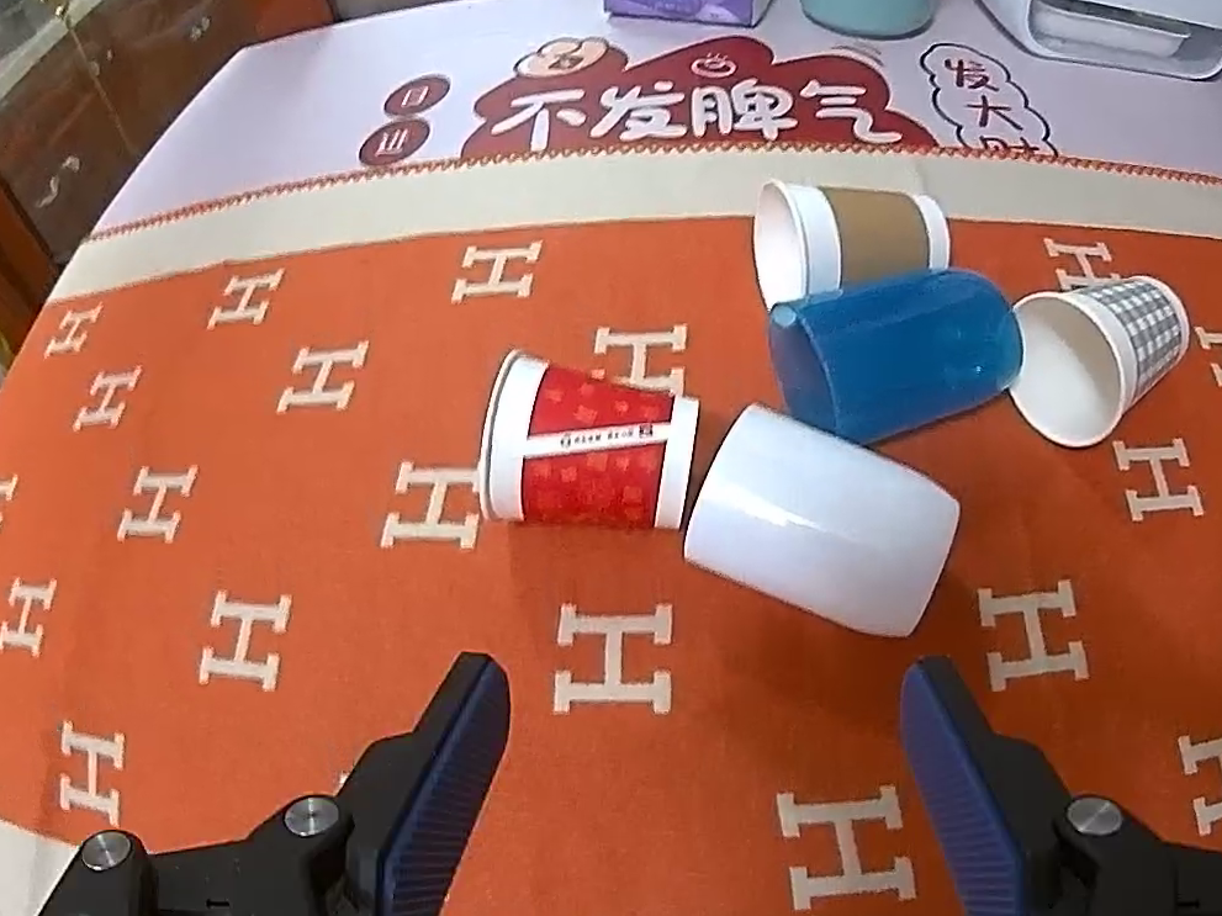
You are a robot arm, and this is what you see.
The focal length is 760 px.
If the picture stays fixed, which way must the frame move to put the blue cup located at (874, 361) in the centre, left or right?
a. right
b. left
a. right

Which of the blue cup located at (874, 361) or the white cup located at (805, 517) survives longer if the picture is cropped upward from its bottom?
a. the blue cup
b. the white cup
a. the blue cup

